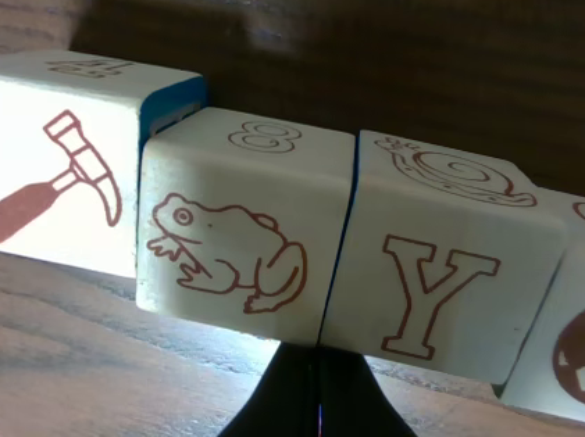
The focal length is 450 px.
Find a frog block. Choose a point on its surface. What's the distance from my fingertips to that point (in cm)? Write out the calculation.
Where the fingertips would meet: pixel (309, 350), depth ≈ 9.5 cm
Frog block: pixel (224, 250), depth ≈ 6.7 cm
Forward = object depth - fingertip depth = 6.7 - 9.5 = -2.8 cm
Right of the fingertips ≈ -1.2 cm
Down from the fingertips ≈ -2.5 cm
Straight-line distance = √(forward² + right² + down²) = √((-2.8)² + (-1.2)² + (-2.5)²) = 3.9 cm
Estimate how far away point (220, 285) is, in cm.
6.9
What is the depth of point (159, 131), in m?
0.07
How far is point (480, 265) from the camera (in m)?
0.06
